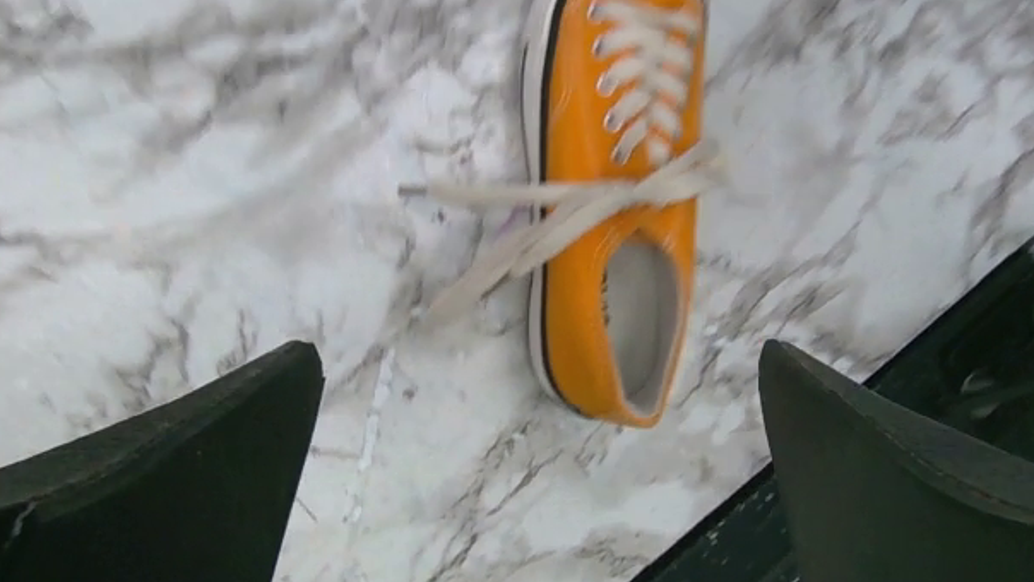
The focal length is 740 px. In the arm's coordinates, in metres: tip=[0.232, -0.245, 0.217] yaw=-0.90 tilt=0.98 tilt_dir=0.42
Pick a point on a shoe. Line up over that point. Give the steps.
Shoe: pixel (618, 154)
Spot straight below the gripper: (394, 328)
Gap right in the picture: about 0.092 m
Gap up in the picture: about 0.079 m
Picture right, in the arm's axes = (cos(yaw), sin(yaw)) = (cos(-0.90), sin(-0.90)) = (0.622, -0.783)
Picture up, in the arm's axes = (-sin(yaw), cos(yaw)) = (0.783, 0.622)
Move = gap right * picture right + gap up * picture up = 0.092 * (0.622, -0.783) + 0.079 * (0.783, 0.622) = (0.119, -0.023) m
Target = tip + move = (0.232, -0.245) + (0.119, -0.023) = (0.351, -0.268) m
Length of the move = sqrt(0.119^2 + (-0.023)^2) = 0.121 m
Lined up before moving (within 0.02 m)? 0.121 >= 0.02, so no
